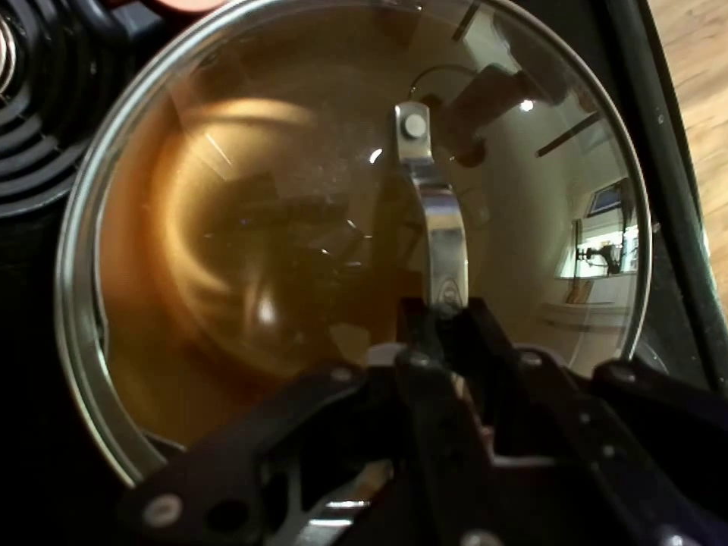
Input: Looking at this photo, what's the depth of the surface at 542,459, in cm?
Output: Maybe 10.0 centimetres.
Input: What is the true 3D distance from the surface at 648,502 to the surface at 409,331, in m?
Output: Close to 0.078 metres.
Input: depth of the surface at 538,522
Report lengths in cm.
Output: Approximately 8.4 centimetres.
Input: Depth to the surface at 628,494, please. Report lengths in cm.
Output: 7.9 centimetres or so.
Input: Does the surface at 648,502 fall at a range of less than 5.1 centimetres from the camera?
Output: No
